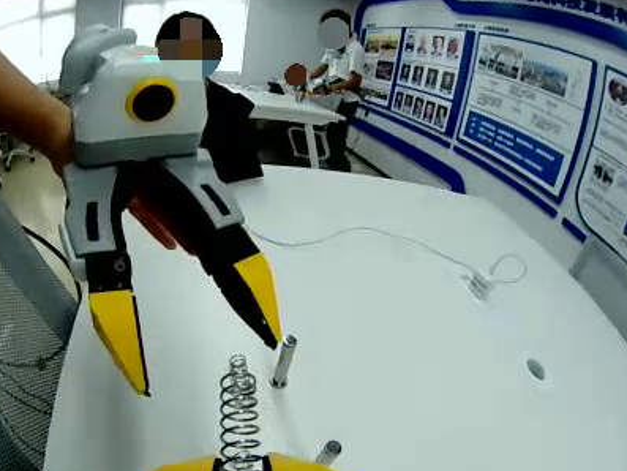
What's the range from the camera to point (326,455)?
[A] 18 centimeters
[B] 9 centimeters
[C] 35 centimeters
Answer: [A] 18 centimeters
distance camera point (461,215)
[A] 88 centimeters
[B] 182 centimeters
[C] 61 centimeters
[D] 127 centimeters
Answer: [A] 88 centimeters
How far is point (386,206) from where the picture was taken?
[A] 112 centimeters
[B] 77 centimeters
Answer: [B] 77 centimeters
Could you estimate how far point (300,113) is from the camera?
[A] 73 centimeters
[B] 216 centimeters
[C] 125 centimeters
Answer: [B] 216 centimeters
